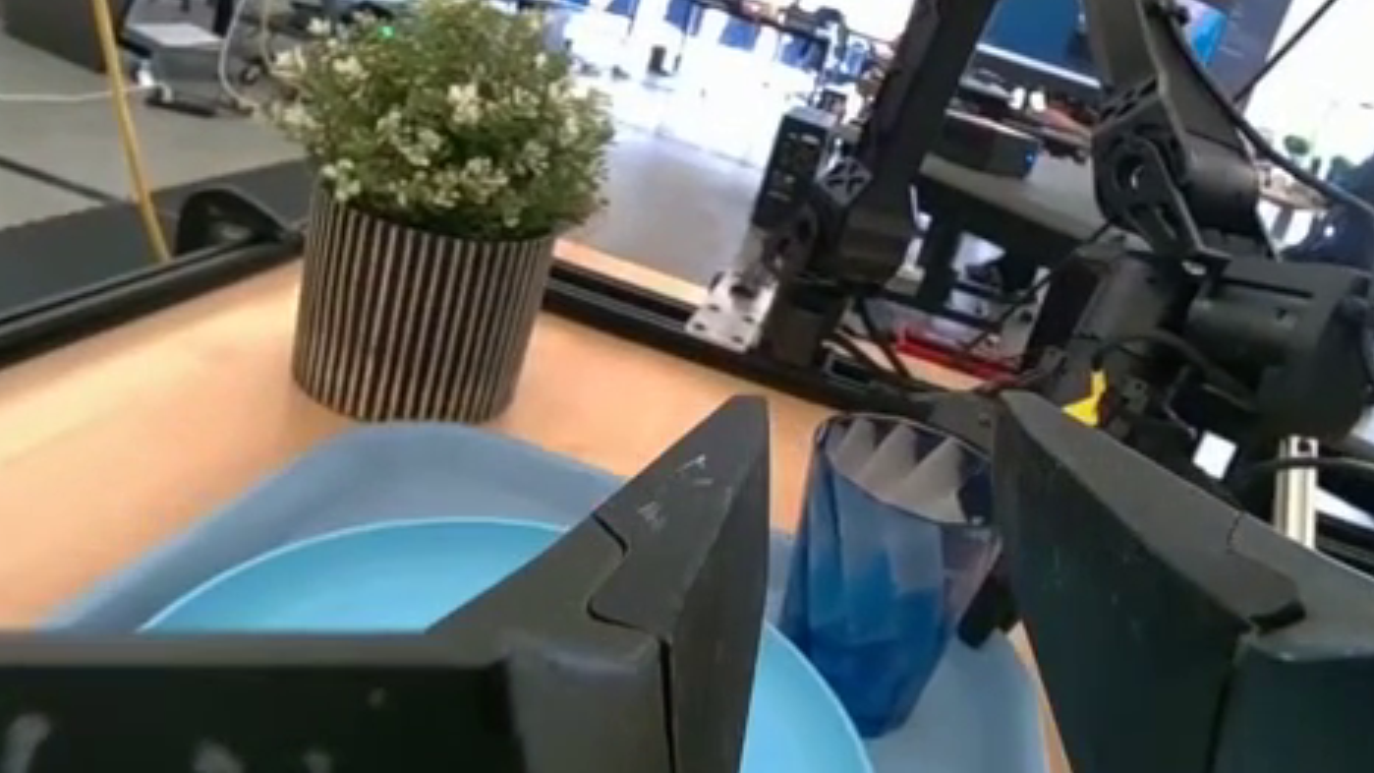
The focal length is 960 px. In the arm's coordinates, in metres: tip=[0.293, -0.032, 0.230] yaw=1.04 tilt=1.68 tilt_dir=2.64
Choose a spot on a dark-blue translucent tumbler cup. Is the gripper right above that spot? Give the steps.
Dark-blue translucent tumbler cup: at (891, 553)
Spot straight below the gripper: below the picture
Offset right in the picture ≈ 0.076 m
Offset up in the picture ≈ 0.246 m
Picture right, in the arm's axes = (cos(yaw), sin(yaw)) = (cos(1.04), sin(1.04)) = (0.506, 0.862)
Picture up, in the arm's axes = (-sin(yaw), cos(yaw)) = (-0.862, 0.506)
Move = offset right · picture right + offset up · picture up = 0.076 · (0.506, 0.862) + 0.246 · (-0.862, 0.506) = (-0.174, 0.190) m
Target = tip + move = (0.293, -0.032) + (-0.174, 0.190) = (0.119, 0.158) m
Distance to move = √((-0.174)² + 0.190²) = 0.258 m
Lined up (within 0.02 m)? 0.258 ≥ 0.02, so no
